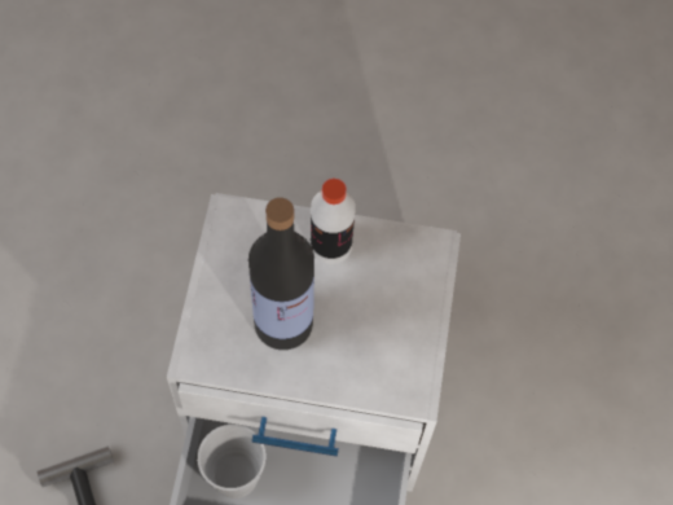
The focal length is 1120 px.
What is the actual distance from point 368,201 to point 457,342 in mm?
294

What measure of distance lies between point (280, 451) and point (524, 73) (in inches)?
34.28

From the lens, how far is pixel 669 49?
6.811 ft

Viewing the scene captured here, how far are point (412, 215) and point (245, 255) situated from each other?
0.493m

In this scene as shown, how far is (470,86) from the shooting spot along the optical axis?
6.648 ft

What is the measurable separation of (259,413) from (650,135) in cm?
95.5

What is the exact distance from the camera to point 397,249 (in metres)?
1.494

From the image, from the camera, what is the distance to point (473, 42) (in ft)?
6.793

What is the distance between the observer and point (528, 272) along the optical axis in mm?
1861

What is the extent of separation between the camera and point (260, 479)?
1.566 metres

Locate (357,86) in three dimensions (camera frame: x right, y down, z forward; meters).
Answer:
(0.038, -0.299, 2.019)

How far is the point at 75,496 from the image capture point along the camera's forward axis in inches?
65.21

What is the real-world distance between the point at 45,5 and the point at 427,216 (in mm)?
816

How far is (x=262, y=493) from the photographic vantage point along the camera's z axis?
1.557 m

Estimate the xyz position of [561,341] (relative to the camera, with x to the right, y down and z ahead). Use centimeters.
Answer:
(36.3, 14.3, 180.7)

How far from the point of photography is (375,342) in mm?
1432

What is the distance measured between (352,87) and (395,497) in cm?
78.8

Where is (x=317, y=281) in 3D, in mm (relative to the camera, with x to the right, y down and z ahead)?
(-25, 38, 1469)
